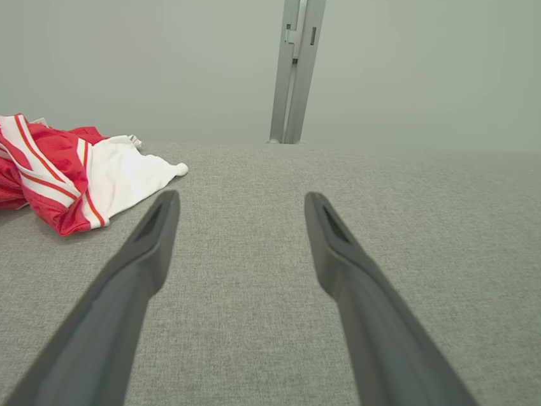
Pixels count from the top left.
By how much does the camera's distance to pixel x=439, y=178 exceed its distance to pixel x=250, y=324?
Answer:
around 19.7 cm
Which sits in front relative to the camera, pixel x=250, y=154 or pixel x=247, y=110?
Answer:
pixel x=250, y=154
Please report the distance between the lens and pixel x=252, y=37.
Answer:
around 63.6 cm
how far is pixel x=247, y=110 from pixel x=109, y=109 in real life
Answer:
around 32.5 cm
